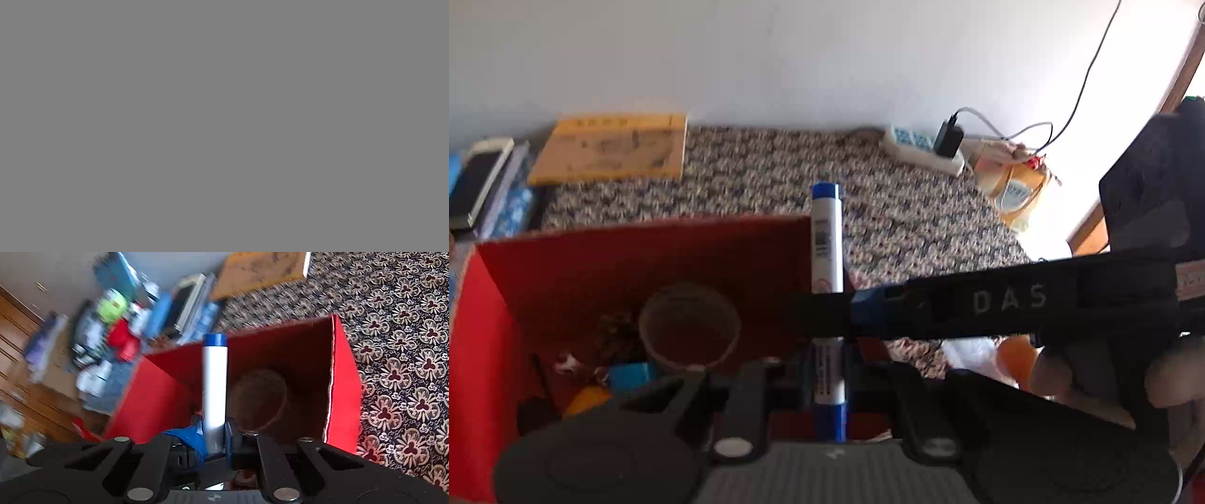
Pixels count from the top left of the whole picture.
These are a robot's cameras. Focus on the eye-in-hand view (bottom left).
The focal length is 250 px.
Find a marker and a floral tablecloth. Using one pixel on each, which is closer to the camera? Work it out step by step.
Marker: pixel (214, 383), depth ≈ 12.9 cm
Floral tablecloth: pixel (416, 309), depth ≈ 25.3 cm
Compare the depths: 12.9 < 25.3
Closer to the camera: marker
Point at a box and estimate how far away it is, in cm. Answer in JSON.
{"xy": [343, 377], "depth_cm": 18.1}
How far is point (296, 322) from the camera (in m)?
0.214
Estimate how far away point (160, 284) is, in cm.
89.7
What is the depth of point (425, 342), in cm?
22.5
